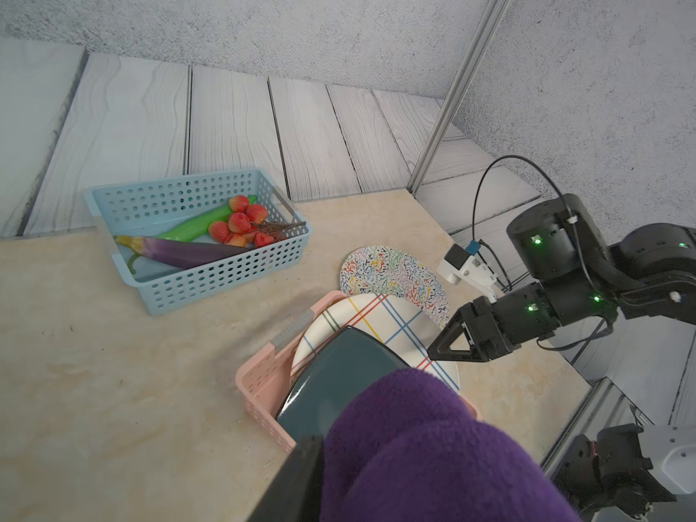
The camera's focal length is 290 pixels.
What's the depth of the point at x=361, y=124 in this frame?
Along the camera's viewing axis, the point at x=361, y=124 is 71.2 centimetres out.

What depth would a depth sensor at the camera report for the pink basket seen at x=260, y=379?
The z-distance from the camera to the pink basket seen at x=260, y=379 is 40.3 centimetres.

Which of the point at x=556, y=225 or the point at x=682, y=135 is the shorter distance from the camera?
Between the point at x=556, y=225 and the point at x=682, y=135, the one that comes first in depth is the point at x=556, y=225.

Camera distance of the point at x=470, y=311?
The camera is separated from the point at x=470, y=311 by 34.7 centimetres.

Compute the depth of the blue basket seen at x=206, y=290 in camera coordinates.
Relative to the camera, the blue basket seen at x=206, y=290 sits at a depth of 48.0 centimetres.

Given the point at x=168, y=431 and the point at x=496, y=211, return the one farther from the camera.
As for the point at x=168, y=431 and the point at x=496, y=211, the farther away is the point at x=496, y=211.

